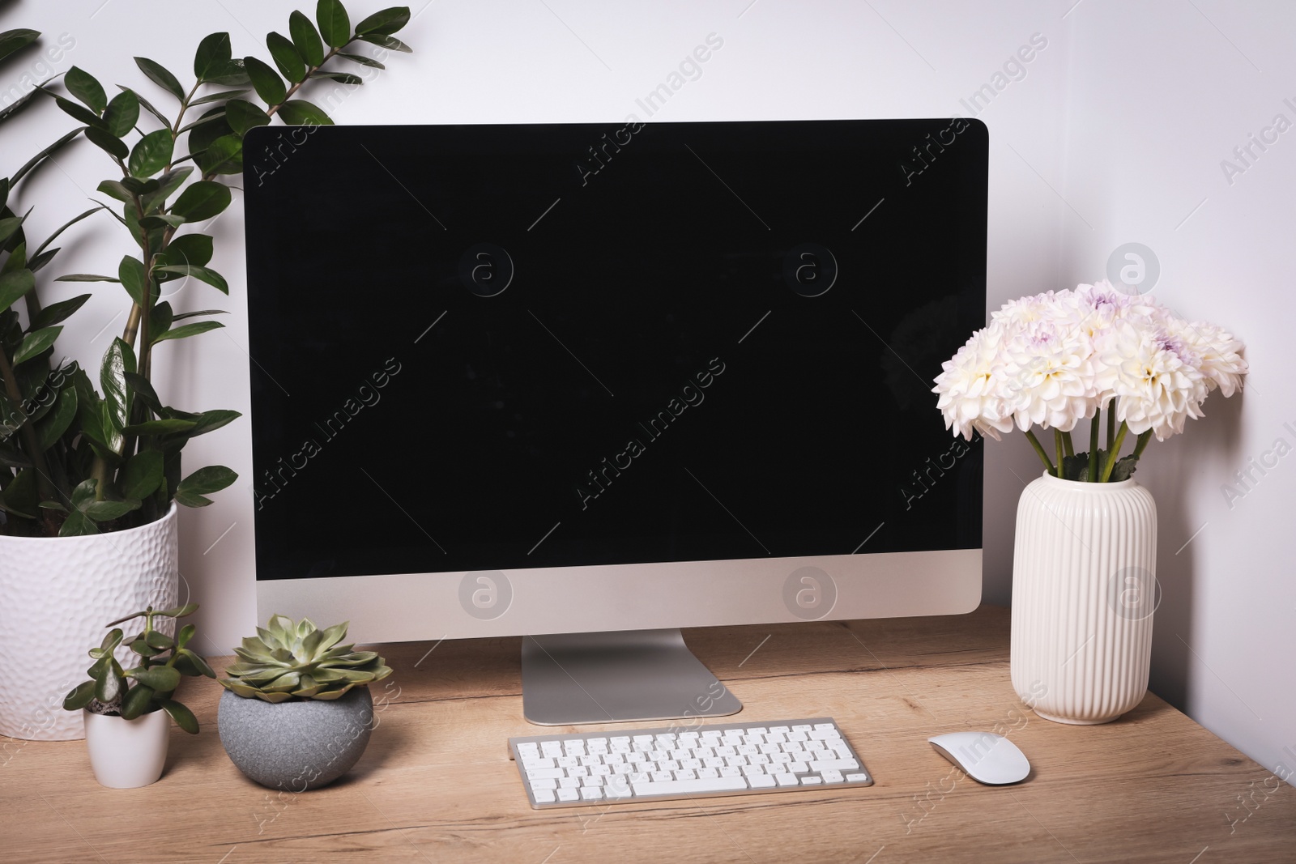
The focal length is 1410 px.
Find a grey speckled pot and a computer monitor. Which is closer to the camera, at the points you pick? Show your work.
Grey speckled pot: pixel (296, 738), depth ~ 107.9 cm
Computer monitor: pixel (612, 388), depth ~ 123.2 cm
Compare the depths: 107.9 < 123.2
Closer to the camera: grey speckled pot
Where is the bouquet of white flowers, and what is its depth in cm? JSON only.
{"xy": [1088, 376], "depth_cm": 116.3}
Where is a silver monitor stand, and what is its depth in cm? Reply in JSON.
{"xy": [619, 679], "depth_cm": 128.6}
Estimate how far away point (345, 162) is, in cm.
118.8
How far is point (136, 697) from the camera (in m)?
1.101
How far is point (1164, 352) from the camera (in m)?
1.160
